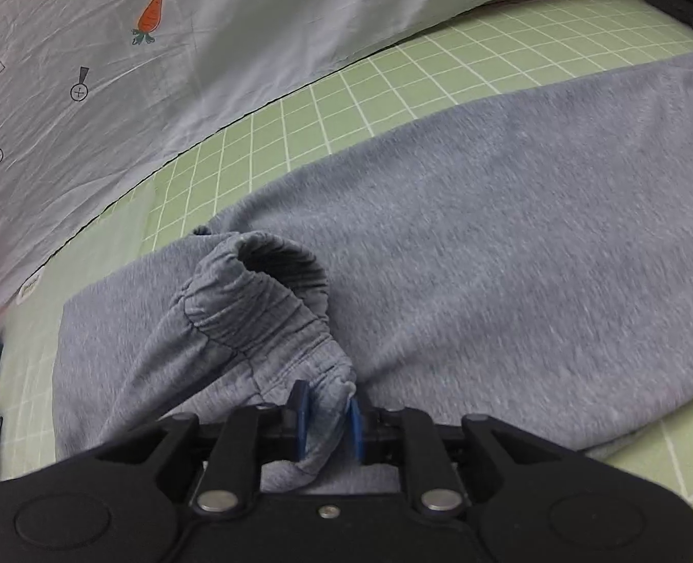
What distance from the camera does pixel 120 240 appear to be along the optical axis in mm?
382

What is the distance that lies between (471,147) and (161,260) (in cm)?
21.6

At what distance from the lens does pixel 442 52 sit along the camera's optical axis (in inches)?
13.68

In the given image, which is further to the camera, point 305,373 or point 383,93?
point 383,93

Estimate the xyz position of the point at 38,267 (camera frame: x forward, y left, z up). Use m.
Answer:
(0.488, 0.514, 0.030)

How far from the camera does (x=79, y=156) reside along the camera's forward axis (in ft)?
1.435

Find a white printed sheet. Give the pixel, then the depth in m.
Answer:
(68, 68), 0.348 m

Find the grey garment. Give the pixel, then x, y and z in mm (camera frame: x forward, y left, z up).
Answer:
[503,248], at (184, -80, 17)

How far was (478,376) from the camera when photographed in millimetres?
159

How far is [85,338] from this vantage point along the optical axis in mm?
234

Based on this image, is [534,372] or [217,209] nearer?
[534,372]

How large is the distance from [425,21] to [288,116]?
20.7 centimetres

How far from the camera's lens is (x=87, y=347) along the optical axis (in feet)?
0.753

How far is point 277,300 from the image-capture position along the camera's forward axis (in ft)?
0.476

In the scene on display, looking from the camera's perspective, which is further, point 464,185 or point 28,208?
point 28,208

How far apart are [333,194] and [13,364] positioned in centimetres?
49.5

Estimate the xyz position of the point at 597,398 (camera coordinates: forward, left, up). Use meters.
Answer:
(0.130, -0.106, -0.048)

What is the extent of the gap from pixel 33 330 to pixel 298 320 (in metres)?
0.463

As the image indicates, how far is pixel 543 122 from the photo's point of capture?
0.221 metres
